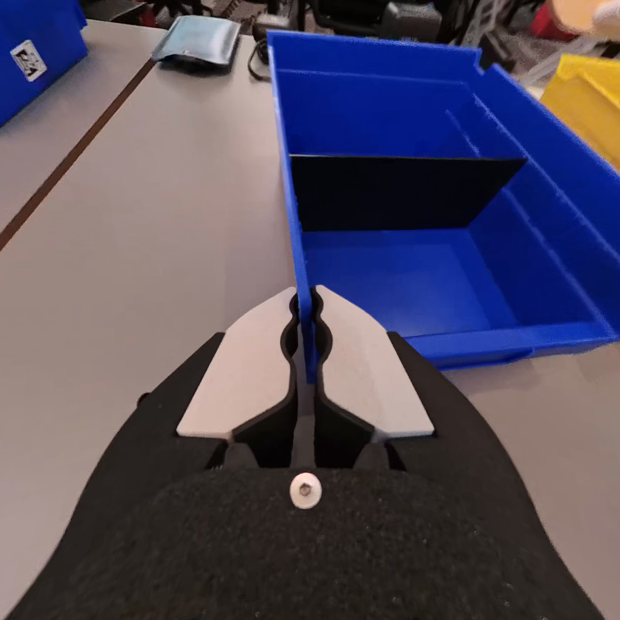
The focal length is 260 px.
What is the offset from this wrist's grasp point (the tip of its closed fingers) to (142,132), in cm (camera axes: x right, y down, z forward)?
(-20.1, -20.4, 17.0)

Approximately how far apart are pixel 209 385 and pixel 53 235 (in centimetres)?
26.5

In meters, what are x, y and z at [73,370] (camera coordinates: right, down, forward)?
(-0.161, 0.041, 0.177)

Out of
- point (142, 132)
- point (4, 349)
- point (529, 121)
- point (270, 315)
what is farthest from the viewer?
point (142, 132)

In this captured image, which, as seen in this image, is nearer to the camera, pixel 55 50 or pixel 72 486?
pixel 72 486

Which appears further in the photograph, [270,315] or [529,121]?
[529,121]

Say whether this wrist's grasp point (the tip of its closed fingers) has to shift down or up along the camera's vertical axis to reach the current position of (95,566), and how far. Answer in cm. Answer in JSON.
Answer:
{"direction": "down", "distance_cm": 5.0}

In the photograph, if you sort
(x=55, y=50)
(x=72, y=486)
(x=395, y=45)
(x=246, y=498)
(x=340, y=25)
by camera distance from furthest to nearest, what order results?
(x=340, y=25)
(x=55, y=50)
(x=395, y=45)
(x=72, y=486)
(x=246, y=498)

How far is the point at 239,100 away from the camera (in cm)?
36.8

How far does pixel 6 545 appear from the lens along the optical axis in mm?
133

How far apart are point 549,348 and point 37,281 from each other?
1.204 ft

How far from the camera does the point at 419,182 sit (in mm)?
215

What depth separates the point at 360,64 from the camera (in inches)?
9.92

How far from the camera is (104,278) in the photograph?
0.213 metres

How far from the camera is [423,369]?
8.0cm

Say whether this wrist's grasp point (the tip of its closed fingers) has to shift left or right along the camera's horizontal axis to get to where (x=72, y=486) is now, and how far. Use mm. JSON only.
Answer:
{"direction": "left", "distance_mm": 133}

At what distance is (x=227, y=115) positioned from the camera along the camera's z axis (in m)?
0.348

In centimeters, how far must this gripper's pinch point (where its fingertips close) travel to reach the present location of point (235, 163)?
23.9

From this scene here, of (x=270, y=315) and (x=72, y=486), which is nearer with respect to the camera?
(x=270, y=315)

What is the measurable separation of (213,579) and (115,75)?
23.29 inches

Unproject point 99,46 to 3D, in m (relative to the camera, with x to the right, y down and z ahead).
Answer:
(-0.349, -0.436, 0.431)

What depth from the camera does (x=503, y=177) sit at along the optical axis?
22.0cm

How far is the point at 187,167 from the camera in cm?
28.9

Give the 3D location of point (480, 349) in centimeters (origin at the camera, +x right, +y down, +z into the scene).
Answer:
(9.8, 2.3, 14.9)

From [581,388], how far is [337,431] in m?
0.242

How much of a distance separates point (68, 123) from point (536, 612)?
513 millimetres

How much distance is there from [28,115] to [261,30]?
370 millimetres
